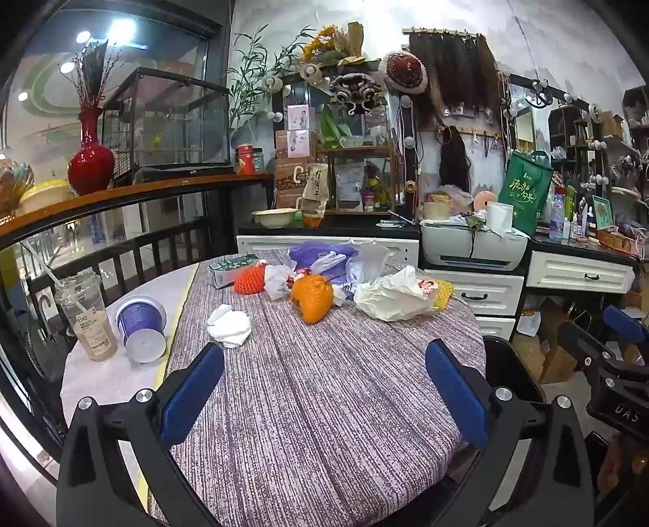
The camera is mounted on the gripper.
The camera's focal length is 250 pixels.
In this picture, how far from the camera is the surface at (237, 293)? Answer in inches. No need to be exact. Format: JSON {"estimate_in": 20}
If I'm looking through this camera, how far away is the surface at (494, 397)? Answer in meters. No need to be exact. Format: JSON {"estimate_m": 0.06}
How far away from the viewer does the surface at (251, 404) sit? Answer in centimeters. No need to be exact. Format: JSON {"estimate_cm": 23}
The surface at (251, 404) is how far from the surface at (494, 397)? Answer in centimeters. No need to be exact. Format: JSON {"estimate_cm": 24}
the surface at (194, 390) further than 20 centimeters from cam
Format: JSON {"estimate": false}
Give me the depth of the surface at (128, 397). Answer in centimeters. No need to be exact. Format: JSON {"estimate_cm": 21}
